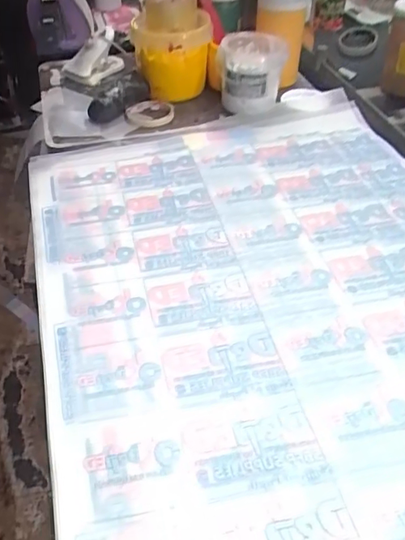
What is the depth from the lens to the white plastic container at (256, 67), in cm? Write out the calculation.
Edge pixels: (252, 31), (252, 113)
Actual size parallel to the image plane ≈ 15.6 cm
Size in pixels = 113 - 31 = 82 px
Focal length ≈ 540 px
Depth = focal length * actual size / size in pixels = 540 * 15.6 / 82 = 102.7 cm
